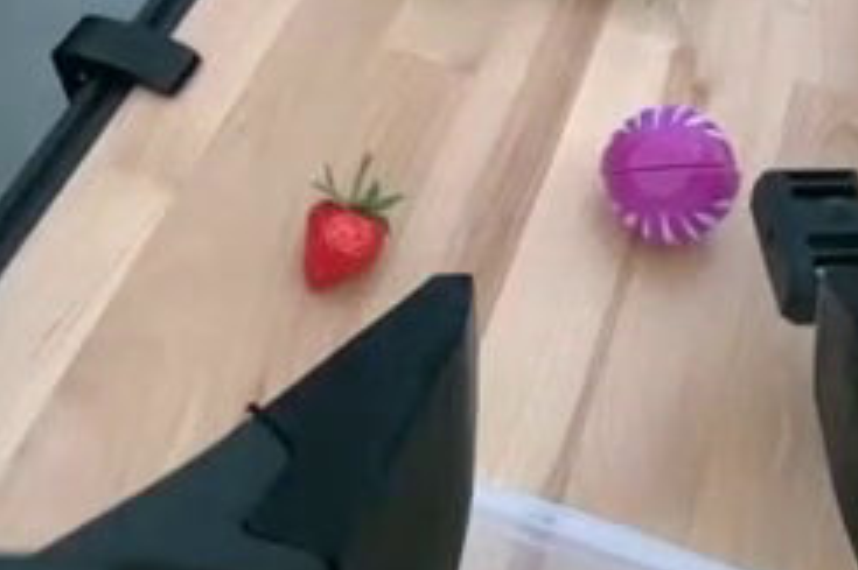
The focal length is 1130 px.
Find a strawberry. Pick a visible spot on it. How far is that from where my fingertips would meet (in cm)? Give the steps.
Where the fingertips would meet: pixel (644, 318), depth ≈ 10.9 cm
Strawberry: pixel (344, 229), depth ≈ 43.4 cm
Ahead = object depth - fingertip depth = 43.4 - 10.9 = 32.5 cm
Right of the fingertips ≈ -8.3 cm
Down from the fingertips ≈ 2.1 cm
Straight-line distance = √(ahead² + right² + down²) = √(32.5² + (-8.3)² + 2.1²) = 33.6 cm
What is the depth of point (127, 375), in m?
0.416
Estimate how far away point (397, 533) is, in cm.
7.2
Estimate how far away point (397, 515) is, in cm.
7.1
